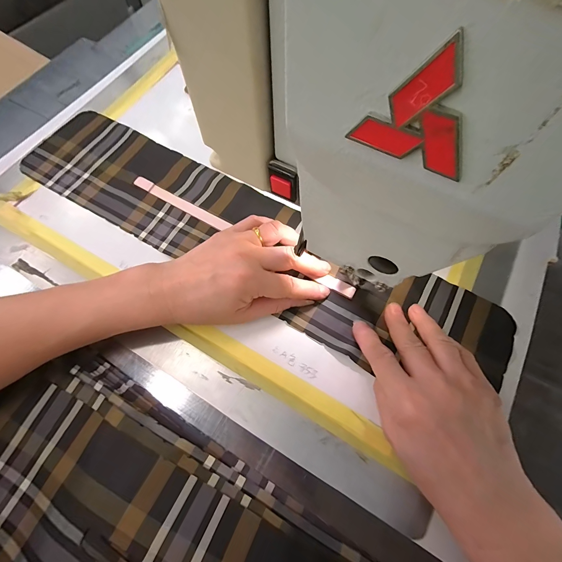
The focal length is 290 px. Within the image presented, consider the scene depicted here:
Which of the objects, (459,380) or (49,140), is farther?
(49,140)

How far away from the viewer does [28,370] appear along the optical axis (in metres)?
0.230

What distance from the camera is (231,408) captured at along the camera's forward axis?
24.8cm

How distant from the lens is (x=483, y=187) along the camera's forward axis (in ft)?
0.304

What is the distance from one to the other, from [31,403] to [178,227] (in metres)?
0.197

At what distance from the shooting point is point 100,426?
0.226 meters

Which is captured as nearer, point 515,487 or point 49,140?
point 515,487

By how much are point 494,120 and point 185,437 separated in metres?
0.261

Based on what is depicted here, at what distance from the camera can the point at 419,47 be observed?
74mm

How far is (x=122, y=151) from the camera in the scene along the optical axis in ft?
1.183

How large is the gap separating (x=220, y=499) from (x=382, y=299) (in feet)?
0.693

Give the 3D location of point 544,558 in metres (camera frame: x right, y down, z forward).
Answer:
(0.142, 0.149, 0.158)

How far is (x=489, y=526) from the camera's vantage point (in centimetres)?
16.8

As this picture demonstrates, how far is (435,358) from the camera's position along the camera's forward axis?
0.215 metres

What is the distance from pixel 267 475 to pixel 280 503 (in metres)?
0.020

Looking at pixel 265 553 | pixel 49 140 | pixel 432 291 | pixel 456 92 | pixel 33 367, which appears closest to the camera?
pixel 456 92

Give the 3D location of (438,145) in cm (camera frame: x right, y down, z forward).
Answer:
(4.7, -4.0, 8.8)

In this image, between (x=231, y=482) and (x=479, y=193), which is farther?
(x=231, y=482)

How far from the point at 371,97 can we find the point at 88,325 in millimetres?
237

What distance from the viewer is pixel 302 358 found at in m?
0.262

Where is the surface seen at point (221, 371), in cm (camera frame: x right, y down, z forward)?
(-5.2, 8.0, 25.8)

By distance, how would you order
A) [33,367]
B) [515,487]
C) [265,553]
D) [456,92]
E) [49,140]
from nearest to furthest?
1. [456,92]
2. [515,487]
3. [265,553]
4. [33,367]
5. [49,140]

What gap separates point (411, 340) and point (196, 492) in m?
0.197
